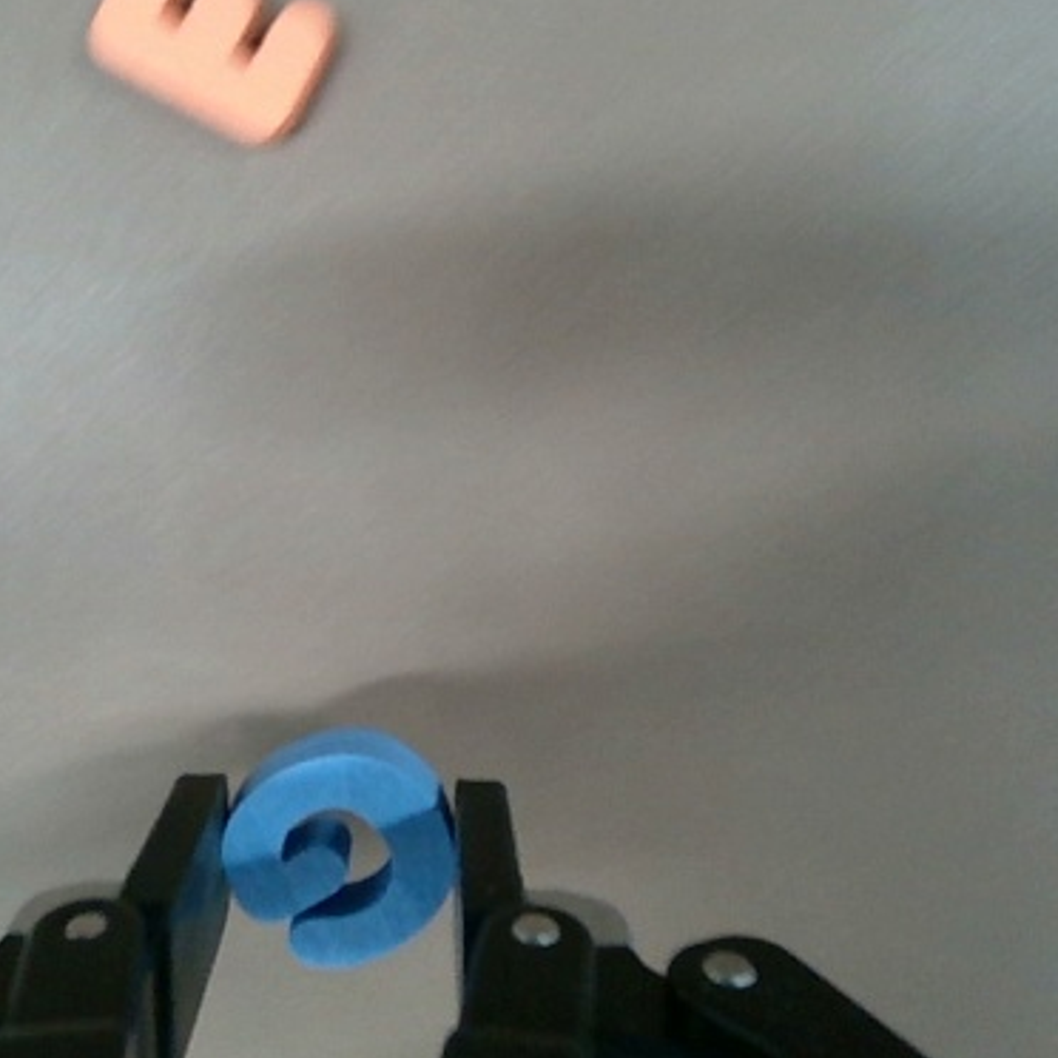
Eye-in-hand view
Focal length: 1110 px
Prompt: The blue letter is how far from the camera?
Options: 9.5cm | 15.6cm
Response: 15.6cm

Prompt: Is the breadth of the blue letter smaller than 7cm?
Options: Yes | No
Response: Yes

